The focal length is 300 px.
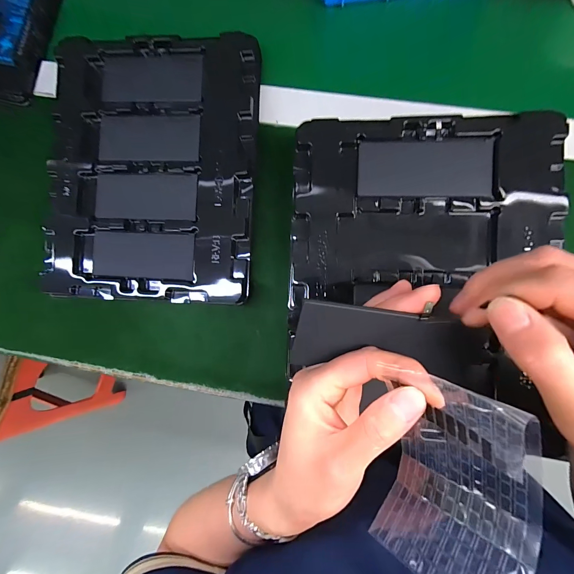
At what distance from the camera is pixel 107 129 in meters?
0.32

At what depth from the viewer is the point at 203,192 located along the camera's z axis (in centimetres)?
30.9

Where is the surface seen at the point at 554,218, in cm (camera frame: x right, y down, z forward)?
(21.3, -5.4, 24.1)

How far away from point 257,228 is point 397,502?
0.832 ft

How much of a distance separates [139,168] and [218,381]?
0.24 meters

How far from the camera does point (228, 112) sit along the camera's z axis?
0.31 metres

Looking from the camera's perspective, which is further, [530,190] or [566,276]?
[530,190]

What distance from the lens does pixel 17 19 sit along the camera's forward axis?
346 millimetres

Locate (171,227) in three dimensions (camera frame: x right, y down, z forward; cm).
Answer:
(-11.9, -6.1, 31.4)

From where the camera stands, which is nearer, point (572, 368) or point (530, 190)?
point (572, 368)

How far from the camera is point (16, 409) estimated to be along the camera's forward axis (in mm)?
688

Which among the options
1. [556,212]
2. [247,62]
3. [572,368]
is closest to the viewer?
[572,368]

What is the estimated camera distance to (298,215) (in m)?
0.27

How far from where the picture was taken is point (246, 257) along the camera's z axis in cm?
30.9

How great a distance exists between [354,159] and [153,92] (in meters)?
0.23

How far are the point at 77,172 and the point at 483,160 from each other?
39.0 cm

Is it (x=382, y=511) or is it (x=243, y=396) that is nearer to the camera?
(x=382, y=511)

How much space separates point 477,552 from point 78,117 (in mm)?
465

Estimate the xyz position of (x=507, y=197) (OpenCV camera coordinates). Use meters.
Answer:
(0.178, -0.073, 0.245)

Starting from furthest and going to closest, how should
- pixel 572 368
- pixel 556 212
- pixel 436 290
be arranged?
1. pixel 556 212
2. pixel 436 290
3. pixel 572 368

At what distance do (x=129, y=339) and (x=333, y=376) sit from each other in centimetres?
25.8

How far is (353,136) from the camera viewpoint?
0.871 feet

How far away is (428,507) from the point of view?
0.16 metres
